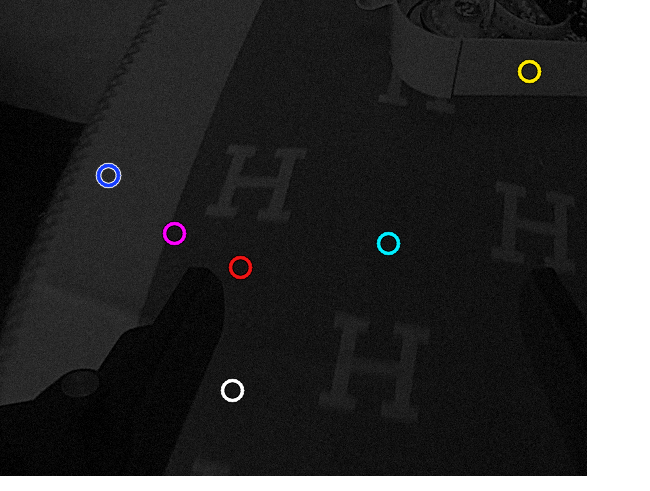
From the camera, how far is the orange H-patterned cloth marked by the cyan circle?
roughly 272 millimetres

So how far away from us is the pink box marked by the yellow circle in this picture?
roughly 278 millimetres

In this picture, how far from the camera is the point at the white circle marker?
roughly 251 millimetres

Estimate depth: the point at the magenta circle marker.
roughly 288 millimetres

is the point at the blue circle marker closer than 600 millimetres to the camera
yes

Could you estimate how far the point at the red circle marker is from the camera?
roughly 277 millimetres

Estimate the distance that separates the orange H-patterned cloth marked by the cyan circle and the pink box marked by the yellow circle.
roughly 129 millimetres

